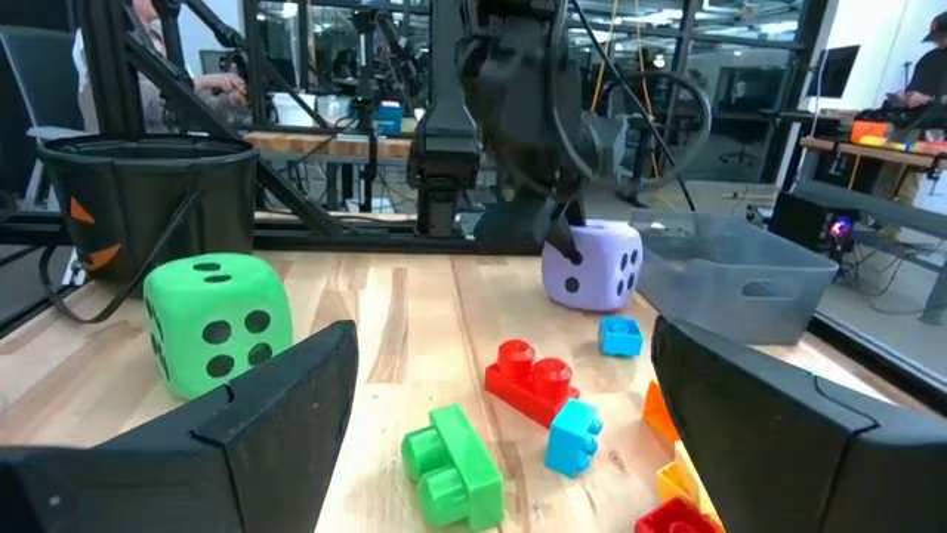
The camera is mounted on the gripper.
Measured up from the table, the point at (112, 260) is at 5 centimeters.
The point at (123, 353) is 0 centimeters above the table.
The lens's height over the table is 22 centimeters.
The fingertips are 17 centimeters off the table.
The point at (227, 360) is 3 centimeters above the table.
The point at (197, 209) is 9 centimeters above the table.
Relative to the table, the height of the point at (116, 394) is 0 centimeters.
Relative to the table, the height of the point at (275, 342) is 3 centimeters.
